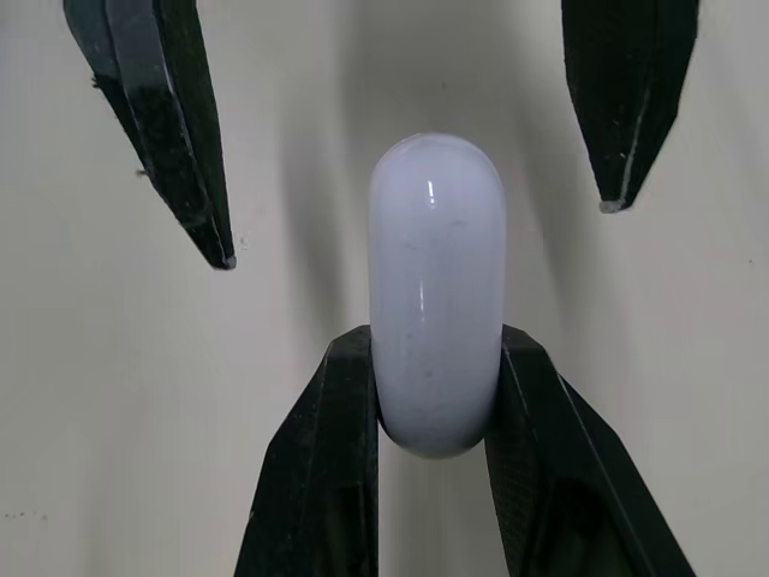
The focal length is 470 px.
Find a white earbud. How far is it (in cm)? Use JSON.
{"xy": [436, 216], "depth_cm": 6.6}
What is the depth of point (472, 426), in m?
0.073
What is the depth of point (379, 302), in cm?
7.2
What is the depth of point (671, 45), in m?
0.074
